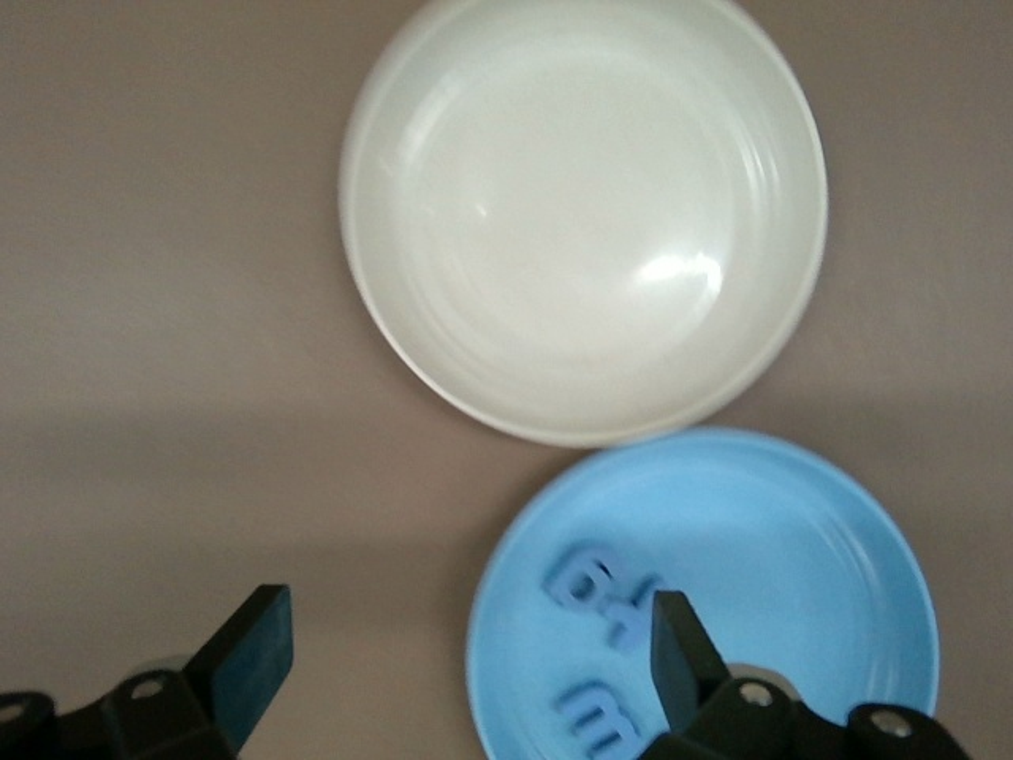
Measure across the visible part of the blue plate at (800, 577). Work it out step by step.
Real span: about 18.2 cm
Edge pixels: (470, 625), (912, 555)
Span in the image = sqrt((912 - 470)^2 + (625 - 555)^2) = 448 px
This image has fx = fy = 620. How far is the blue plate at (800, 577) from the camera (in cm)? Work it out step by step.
Distance from the camera = focal length * real span / span in the image = 620 * 18.2 / 448 = 25.2 cm
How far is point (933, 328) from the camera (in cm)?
27.2
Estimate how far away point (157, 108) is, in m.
0.272
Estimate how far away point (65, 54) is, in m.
0.271
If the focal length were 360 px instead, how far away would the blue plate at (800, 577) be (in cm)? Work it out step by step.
Distance from the camera = focal length * real span / span in the image = 360 * 18.2 / 448 = 14.6 cm
